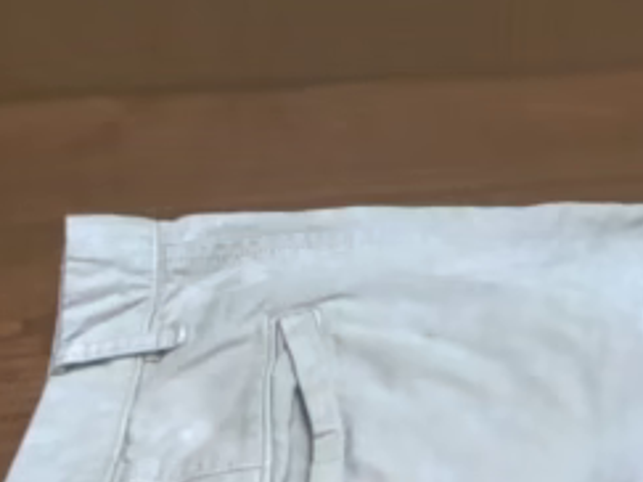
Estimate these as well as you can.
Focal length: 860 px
(1) Q: distance between the spot at <25, 17> and the spot at <260, 1>, in inches? Round it.
Solution: 6
(2) How far into the scene is the spot at <530, 387>, counting from the camera, in inches? Round it.
Solution: 13
(3) What's the length of the vector from the spot at <300, 297> to the spot at <226, 417>, in inches? Round it.
Solution: 3
(4) Figure out whether the spot at <361, 75> or the spot at <334, 154> is nearer the camera.
Solution: spot at <334, 154>
(5) Give me the direct distance from the spot at <361, 75> to the spot at <334, 154>. Give it in inches. Round it.
Solution: 5
(6) What's the camera depth reading for the spot at <25, 17>, in inches? Round it.
Solution: 23
(7) In this image, which is closer: the spot at <260, 1> or the spot at <226, 417>?
Solution: spot at <226, 417>
